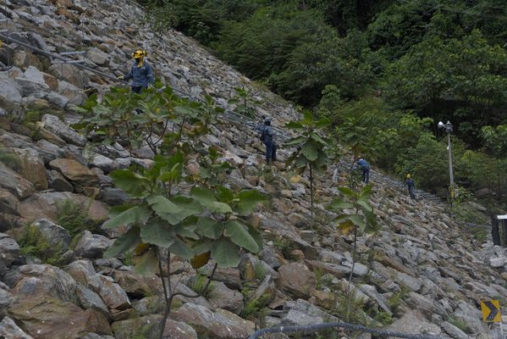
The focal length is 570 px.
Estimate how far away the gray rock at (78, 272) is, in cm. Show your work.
Endpoints: (68, 264), (88, 283)
Real size: about 22.3 cm
Size in the image = sqrt((88 - 68)^2 + (283 - 264)^2) = 28 px
Distance = focal length * real size / size in the image = 570 * 22.3 / 28 = 454.0 cm
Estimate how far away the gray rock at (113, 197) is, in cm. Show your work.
Endpoints: (100, 197), (127, 197)
Real size: about 30.4 cm
Size in the image = 127 - 100 = 27 px
Distance = focal length * real size / size in the image = 570 * 30.4 / 27 = 641.8 cm
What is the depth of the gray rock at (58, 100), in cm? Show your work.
Endpoints: (47, 94), (67, 104)
Real size: about 34.1 cm
Size in the image = sqrt((67 - 47)^2 + (104 - 94)^2) = 22 px
Distance = focal length * real size / size in the image = 570 * 34.1 / 22 = 883.5 cm
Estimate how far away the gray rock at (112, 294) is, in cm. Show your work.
Endpoints: (95, 274), (125, 309)
Real size: about 36.1 cm
Size in the image = sqrt((125 - 95)^2 + (309 - 274)^2) = 46 px
Distance = focal length * real size / size in the image = 570 * 36.1 / 46 = 447.3 cm
